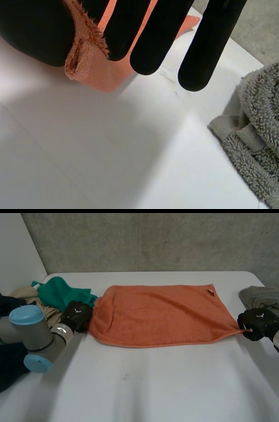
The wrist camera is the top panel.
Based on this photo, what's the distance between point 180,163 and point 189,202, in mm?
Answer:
26mm
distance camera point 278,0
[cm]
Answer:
53.3cm
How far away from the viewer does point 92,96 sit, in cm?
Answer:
17.4cm
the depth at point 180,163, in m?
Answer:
0.181m
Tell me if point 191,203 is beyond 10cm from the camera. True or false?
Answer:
true
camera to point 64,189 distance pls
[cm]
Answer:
12.0cm
